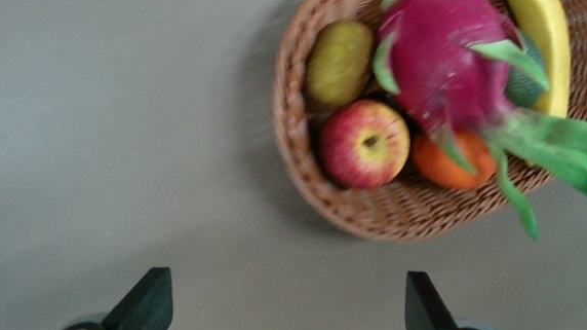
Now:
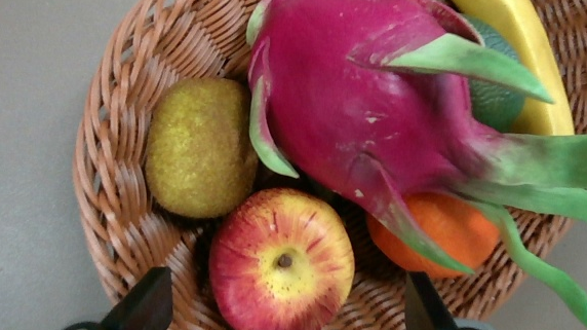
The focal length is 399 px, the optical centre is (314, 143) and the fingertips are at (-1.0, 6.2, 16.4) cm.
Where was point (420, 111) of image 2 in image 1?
[478, 78]
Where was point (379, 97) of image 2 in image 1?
[458, 63]
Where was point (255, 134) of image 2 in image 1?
[380, 63]
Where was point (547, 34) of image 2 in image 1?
[571, 60]
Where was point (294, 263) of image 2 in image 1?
[376, 143]
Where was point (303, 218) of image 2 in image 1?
[389, 120]
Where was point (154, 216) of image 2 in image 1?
[301, 94]
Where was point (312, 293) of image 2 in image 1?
[381, 163]
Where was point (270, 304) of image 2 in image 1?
[356, 162]
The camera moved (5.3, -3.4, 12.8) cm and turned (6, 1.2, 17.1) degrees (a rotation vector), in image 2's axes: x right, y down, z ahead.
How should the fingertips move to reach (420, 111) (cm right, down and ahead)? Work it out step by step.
In image 1: (478, 78)
Lens distortion: small
Without the rotation = (478, 78) rotated by (-6, -1.2, -17.1) degrees = (446, 77)
Shift in y = 77 - 111 = -34 px
Pixels from centre = 77 - 143 = -66 px
Depth = (focal length · move down - pixels from centre · move ahead) / shift = (399 · (-3.4) - (-66) · 12.8) / (-34) = (-1356.6 - (-844.8)) / (-34) = -511.8 / (-34) = 15.1 cm
Right of the camera = (x - centre x) · depth / focal length = (420 - 314) · 15.1 / 399 = 4.0 cm
Down from the camera = (y - centre y) · depth / focal length = (111 - 143) · 15.1 / 399 = -1.2 cm
Offset = (right, down, depth) - fingertips = (4.0, -1.2, 15.1) - (-1.0, 6.2, 16.4) = (5.0, -7.4, -1.3) cm
Between the fingers? no
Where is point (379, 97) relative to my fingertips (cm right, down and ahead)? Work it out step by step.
In image 1: (458, 63)
Lens distortion: small
Without the rotation = (458, 63) rotated by (-6, -1.2, -17.1) degrees = (423, 69)
Shift in x = 423 - 379 = 44 px
Pixels from centre = 423 - 314 = 109 px
Depth = (focal length · move right - pixels from centre · move ahead) / shift = (399 · 5.3 - 109 · 12.8) / 44 = (2114.7 - 1395.2) / 44 = 719.5 / 44 = 16.4 cm
Right of the camera = (x - centre x) · depth / focal length = (379 - 314) · 16.4 / 399 = 2.7 cm
Down from the camera = (y - centre y) · depth / focal length = (97 - 143) · 16.4 / 399 = -1.9 cm
Offset = (right, down, depth) - fingertips = (2.7, -1.9, 16.4) - (-1.0, 6.2, 16.4) = (3.7, -8.1, 0.0) cm
Between the fingers? no
